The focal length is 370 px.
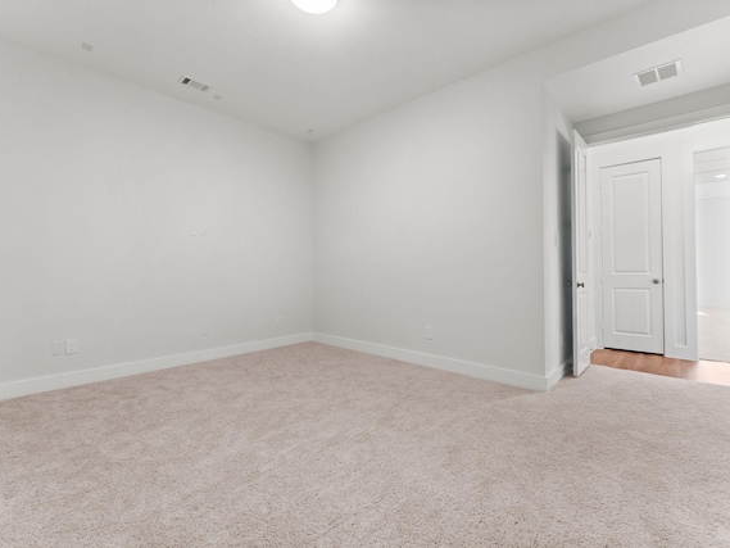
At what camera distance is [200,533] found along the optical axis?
1427 millimetres

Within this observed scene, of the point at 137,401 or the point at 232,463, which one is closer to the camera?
the point at 232,463

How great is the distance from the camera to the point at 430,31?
297 centimetres

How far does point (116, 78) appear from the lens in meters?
3.64

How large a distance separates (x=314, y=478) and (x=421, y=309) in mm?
2553

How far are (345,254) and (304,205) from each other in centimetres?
104

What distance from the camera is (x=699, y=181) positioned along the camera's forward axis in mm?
7894

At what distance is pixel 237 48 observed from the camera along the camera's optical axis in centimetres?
317

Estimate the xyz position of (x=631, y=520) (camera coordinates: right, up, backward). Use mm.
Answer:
(1088, -1005, -1539)

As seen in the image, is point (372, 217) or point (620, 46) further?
point (372, 217)

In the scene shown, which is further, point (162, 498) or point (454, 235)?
point (454, 235)

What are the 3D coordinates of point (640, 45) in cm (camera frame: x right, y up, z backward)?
(195, 161, -267)

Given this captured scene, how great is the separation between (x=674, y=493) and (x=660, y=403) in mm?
1447

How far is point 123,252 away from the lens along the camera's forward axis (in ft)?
12.1

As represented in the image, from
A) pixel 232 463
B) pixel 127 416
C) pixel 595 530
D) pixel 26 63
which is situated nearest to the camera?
pixel 595 530

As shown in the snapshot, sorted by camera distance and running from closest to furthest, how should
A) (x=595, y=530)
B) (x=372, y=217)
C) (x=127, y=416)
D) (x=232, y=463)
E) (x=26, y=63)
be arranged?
(x=595, y=530) < (x=232, y=463) < (x=127, y=416) < (x=26, y=63) < (x=372, y=217)

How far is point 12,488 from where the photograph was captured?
1715 mm

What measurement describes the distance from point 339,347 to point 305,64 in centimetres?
333

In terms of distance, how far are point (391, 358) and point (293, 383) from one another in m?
1.38

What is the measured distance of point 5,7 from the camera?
8.77ft

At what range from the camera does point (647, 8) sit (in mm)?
2623

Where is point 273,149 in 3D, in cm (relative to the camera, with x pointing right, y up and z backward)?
(-124, 169, -505)

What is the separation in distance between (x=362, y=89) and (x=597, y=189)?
3.38 m
